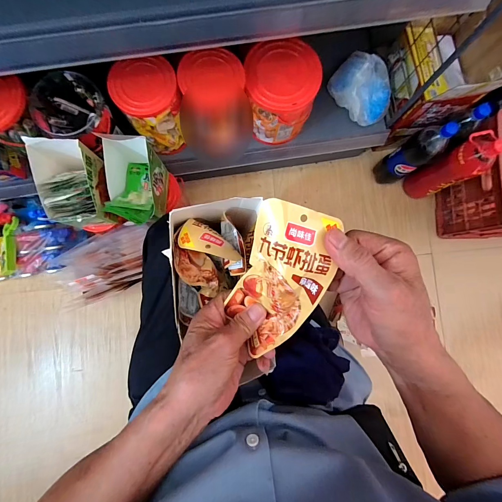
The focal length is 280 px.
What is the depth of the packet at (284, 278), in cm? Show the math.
Edge pixels: (307, 207), (252, 358)
Physical size: about 13.9 cm
Apparent size = sqrt((307 - 252)^2 + (358 - 207)^2) = 161 px
Depth = focal length * physical size / apparent size = 280 * 13.9 / 161 = 24.2 cm
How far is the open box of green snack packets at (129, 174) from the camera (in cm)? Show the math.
Edge pixels: (135, 136), (136, 224)
Physical size: about 18.8 cm
Apparent size = sqrt((136 - 135)^2 + (224 - 136)^2) = 88 px
Depth = focal length * physical size / apparent size = 280 * 18.8 / 88 = 59.8 cm
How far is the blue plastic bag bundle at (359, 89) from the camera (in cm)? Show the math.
Edge pixels: (339, 67), (386, 113)
Physical size: about 17.2 cm
Apparent size = sqrt((386 - 339)^2 + (113 - 67)^2) = 66 px
Depth = focal length * physical size / apparent size = 280 * 17.2 / 66 = 73.0 cm
